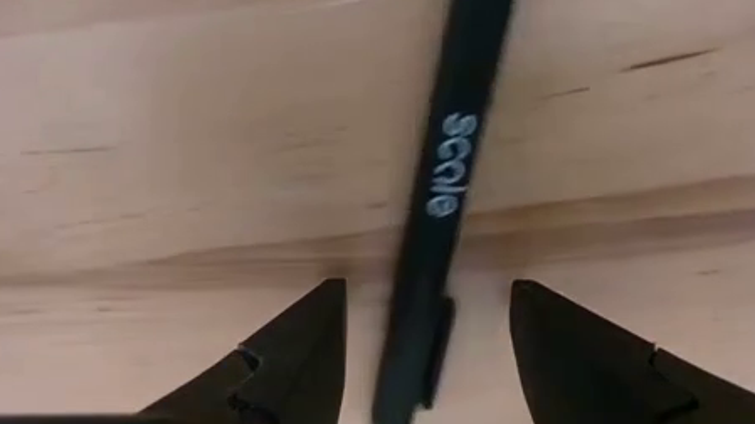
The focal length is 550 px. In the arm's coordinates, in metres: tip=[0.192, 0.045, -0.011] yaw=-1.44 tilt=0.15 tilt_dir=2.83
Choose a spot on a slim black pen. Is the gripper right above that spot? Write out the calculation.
Slim black pen: at (438, 189)
Where the gripper would land: (436, 300)
Offset right in the image ≈ -0.001 m
Offset up in the image ≈ 0.024 m
Image right, in the arm's axes = (cos(yaw), sin(yaw)) = (cos(-1.44), sin(-1.44)) = (0.130, -0.991)
Image up, in the arm's axes = (-sin(yaw), cos(yaw)) = (0.991, 0.130)
Move = offset right · image right + offset up · image up = -0.001 · (0.130, -0.991) + 0.024 · (0.991, 0.130) = (0.024, 0.004) m
New position = tip + move = (0.192, 0.045) + (0.024, 0.004) = (0.216, 0.049) m
Distance to move = √(0.024² + 0.004²) = 0.024 m
Lined up (within 0.02 m)? 0.024 ≥ 0.02, so no
